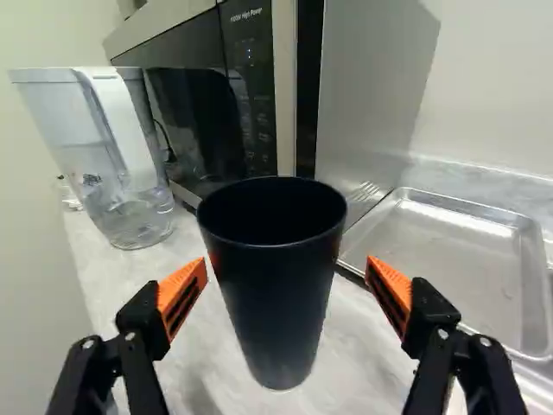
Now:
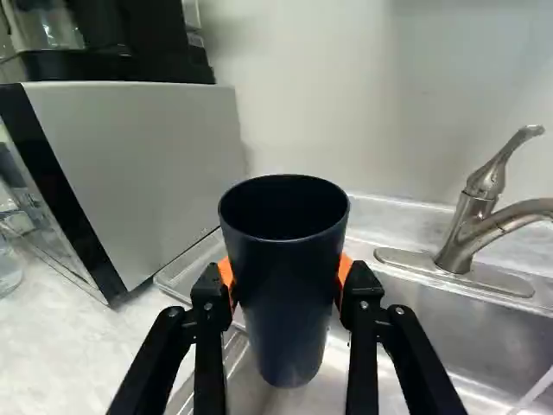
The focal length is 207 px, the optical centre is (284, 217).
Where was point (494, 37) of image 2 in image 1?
out of view
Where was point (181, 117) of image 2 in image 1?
[403, 45]
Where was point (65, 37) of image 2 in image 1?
out of view
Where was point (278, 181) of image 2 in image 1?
moved
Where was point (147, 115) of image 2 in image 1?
[389, 29]
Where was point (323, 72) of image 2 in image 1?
out of view
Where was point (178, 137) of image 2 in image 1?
[394, 72]
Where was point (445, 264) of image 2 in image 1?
out of view
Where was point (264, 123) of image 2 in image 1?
[454, 77]
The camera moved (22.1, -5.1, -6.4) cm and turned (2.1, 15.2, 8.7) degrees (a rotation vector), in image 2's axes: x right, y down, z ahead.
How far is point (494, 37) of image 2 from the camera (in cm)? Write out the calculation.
Match in image 1: out of view, so can't triangulate
Estimated depth: about 30.0 cm
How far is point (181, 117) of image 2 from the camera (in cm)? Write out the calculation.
Match in image 1: (403, 45)
Lens distortion: too large to triangulate
Estimated depth: about 35.4 cm
